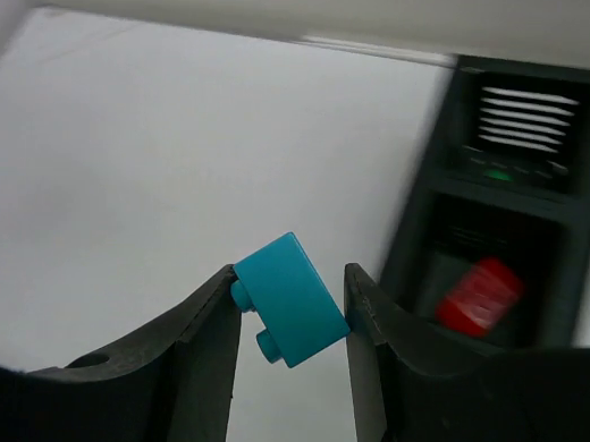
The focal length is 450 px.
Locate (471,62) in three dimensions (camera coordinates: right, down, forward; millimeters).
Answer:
(115, -103, 285)

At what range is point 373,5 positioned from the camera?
441 mm

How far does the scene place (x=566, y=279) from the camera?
22.6 cm

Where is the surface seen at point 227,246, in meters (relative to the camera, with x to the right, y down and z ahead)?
(-0.067, 0.025, 0.449)

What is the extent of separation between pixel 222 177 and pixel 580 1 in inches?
14.15

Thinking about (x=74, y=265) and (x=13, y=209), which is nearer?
(x=74, y=265)

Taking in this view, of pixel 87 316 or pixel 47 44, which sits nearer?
pixel 87 316

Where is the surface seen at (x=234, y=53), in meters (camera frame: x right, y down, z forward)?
(-0.072, -0.200, 0.534)

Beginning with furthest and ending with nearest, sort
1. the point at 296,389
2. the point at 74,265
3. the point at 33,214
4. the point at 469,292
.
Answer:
the point at 33,214, the point at 74,265, the point at 296,389, the point at 469,292

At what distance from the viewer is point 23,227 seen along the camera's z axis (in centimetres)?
55.1

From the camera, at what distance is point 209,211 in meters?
0.47

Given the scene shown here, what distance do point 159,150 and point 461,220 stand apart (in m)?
0.36

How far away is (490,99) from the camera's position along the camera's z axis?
0.994ft

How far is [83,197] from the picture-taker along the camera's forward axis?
1.753 ft

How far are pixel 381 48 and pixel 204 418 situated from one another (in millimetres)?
458

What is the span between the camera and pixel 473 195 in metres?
0.26

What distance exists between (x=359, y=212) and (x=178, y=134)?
0.780ft

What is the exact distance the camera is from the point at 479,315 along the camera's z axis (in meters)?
0.31

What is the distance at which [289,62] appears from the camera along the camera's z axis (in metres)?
0.50

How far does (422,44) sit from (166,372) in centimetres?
47.2

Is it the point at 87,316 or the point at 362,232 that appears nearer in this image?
the point at 362,232

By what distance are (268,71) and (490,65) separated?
0.933 ft

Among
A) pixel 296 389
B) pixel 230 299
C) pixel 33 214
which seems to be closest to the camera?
pixel 230 299
